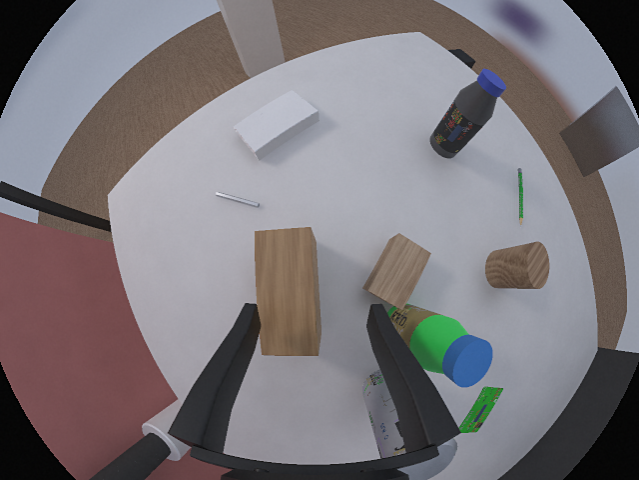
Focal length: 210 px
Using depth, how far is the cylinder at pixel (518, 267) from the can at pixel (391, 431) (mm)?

201 mm.

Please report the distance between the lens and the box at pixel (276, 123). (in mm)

237 mm.

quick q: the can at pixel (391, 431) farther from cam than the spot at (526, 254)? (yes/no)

No.

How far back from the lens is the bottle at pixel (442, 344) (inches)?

4 in.

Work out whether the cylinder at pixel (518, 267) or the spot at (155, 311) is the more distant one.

The spot at (155, 311).

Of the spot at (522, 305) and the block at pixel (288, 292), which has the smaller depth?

The block at pixel (288, 292).

